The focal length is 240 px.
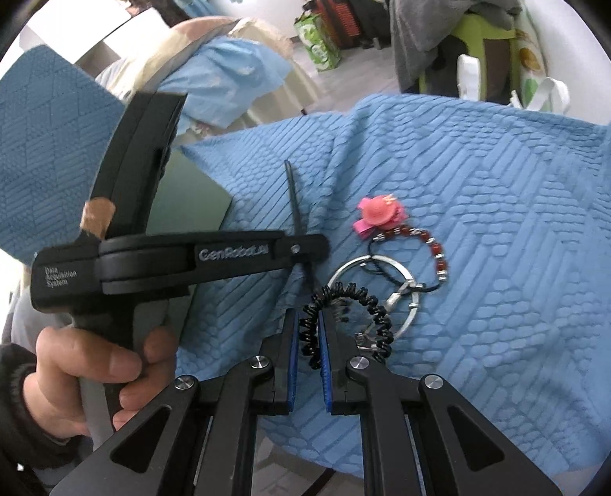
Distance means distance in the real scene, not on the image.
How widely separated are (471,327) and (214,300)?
0.216 metres

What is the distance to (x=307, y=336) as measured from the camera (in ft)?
0.380

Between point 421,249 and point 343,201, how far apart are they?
76mm

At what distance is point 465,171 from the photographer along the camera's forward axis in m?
0.163

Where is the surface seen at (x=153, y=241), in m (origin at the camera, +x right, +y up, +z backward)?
(-0.056, 0.003, -0.076)

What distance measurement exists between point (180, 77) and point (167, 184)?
410 mm

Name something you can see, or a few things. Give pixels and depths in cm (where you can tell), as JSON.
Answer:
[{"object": "silver ring", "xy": [400, 268]}, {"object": "clip", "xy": [380, 215], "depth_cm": 16.2}, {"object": "black coiled cord", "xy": [346, 309]}]

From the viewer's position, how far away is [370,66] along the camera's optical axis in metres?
0.977

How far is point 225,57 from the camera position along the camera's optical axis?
0.454 meters

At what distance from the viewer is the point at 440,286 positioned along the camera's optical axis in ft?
0.465

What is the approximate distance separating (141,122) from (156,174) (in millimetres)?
30

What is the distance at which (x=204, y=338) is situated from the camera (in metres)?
0.205

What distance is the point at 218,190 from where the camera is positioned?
0.819 ft

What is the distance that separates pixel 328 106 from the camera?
95.2 cm

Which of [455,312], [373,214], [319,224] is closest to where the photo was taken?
[455,312]

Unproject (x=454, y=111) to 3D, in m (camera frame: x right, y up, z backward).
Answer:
(0.157, 0.145, -0.188)

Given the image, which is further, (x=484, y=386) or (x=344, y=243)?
(x=344, y=243)

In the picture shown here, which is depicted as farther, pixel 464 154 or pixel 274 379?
pixel 464 154
